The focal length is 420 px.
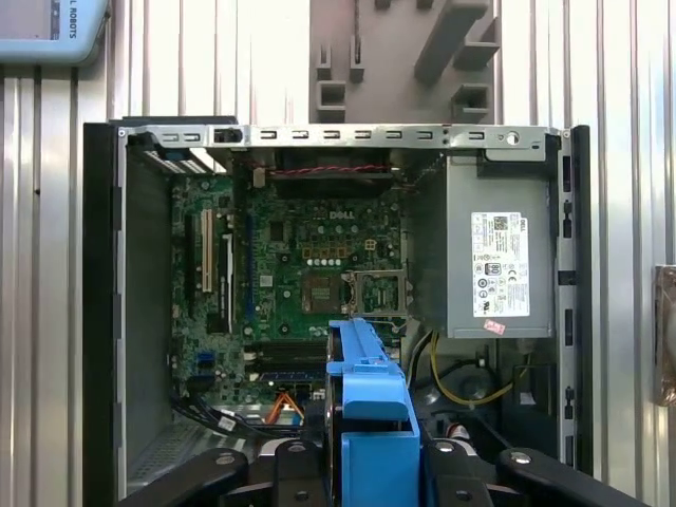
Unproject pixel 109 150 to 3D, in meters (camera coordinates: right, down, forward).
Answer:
(-0.158, -0.076, 0.288)

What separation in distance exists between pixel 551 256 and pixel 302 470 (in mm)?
273

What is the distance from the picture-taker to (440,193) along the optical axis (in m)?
0.33

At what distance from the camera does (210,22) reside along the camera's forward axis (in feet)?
1.54

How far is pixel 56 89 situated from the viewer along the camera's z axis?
1.518 feet

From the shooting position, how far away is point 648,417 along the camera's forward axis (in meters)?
0.47

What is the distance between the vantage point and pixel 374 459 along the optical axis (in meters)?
0.12

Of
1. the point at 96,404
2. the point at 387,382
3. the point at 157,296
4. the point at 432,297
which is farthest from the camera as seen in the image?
the point at 157,296

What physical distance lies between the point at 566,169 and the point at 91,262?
1.130ft

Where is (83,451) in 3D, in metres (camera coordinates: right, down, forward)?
(-0.173, 0.131, 0.283)

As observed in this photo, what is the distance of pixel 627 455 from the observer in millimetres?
471

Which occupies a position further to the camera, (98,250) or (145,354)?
(145,354)

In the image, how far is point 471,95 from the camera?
0.44m

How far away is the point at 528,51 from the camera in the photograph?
18.78 inches

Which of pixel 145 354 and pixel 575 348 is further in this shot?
pixel 145 354

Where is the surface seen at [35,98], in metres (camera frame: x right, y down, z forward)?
(-0.336, -0.180, 0.462)

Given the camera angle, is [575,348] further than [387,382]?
Yes

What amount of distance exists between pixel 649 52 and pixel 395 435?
22.81 inches

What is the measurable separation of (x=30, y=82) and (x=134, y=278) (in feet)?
1.03

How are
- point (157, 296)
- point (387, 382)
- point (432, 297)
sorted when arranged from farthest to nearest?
point (157, 296), point (432, 297), point (387, 382)

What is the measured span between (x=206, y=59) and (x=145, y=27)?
79mm

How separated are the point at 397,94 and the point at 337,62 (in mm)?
76

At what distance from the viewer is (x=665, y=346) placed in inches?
18.32
